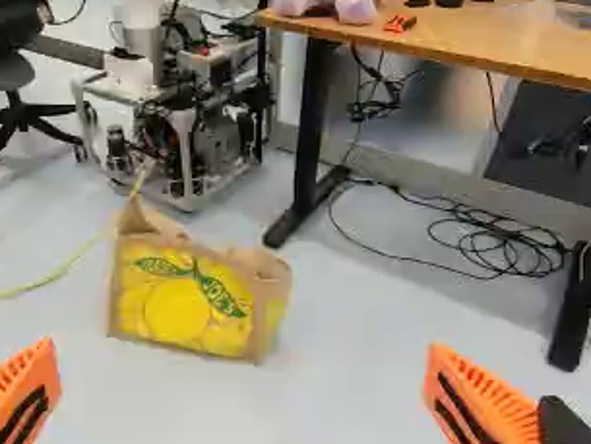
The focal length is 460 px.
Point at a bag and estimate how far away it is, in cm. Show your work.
Position in the image: (181, 293)
Edge pixels: (114, 264), (288, 296)
Span in the image = sqrt((288 - 114)^2 + (296 - 264)^2) = 177 px
Real span: about 43.0 cm
Depth = focal length * real span / span in the image = 460 * 43.0 / 177 = 111.8 cm
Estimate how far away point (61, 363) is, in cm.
119.2
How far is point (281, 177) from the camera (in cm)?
187.7
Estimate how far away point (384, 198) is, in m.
1.763
